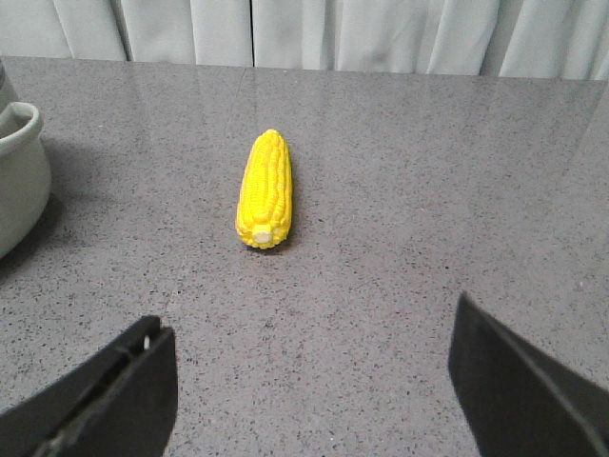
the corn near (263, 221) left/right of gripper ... left
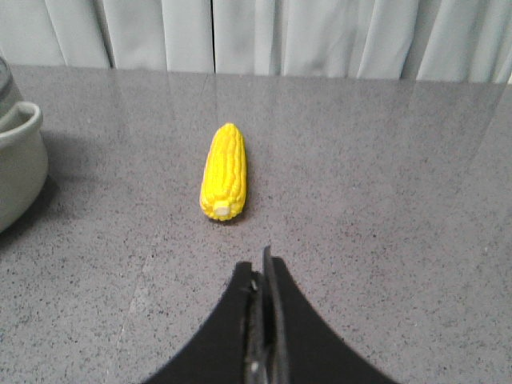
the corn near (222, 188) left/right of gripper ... left
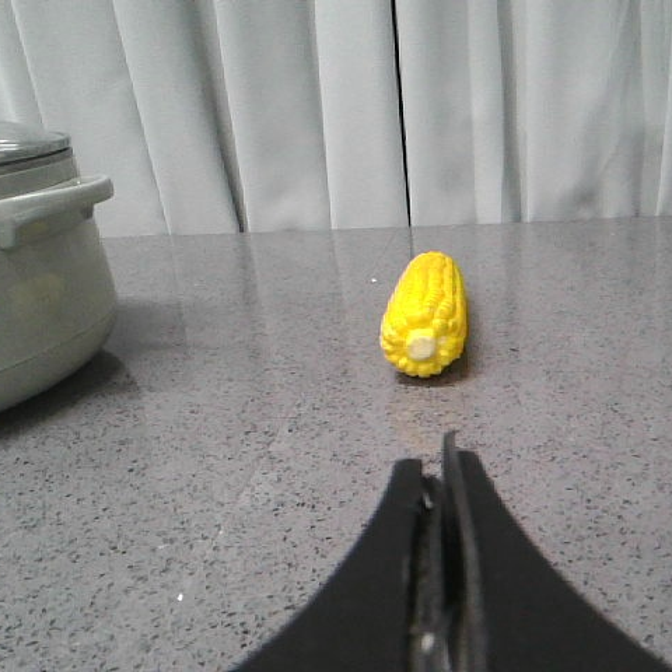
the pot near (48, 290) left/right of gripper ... left
